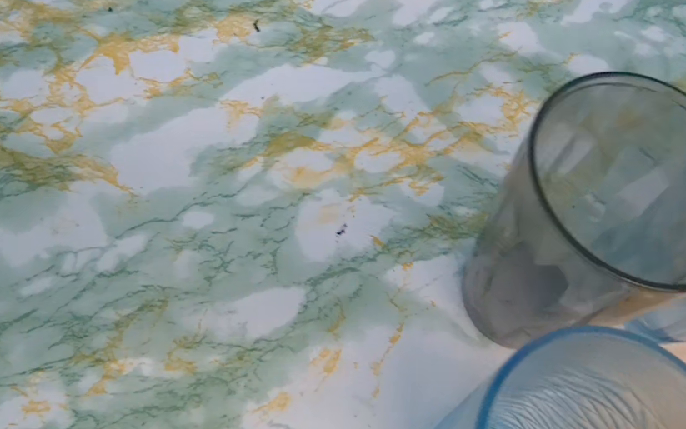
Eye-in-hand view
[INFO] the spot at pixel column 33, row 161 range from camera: 0.338 metres
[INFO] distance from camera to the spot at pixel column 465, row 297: 0.314 metres
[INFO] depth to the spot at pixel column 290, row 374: 0.302 metres
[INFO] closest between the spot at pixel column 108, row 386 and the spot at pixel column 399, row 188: the spot at pixel column 108, row 386
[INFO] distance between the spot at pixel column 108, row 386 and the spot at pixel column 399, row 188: 0.194 metres
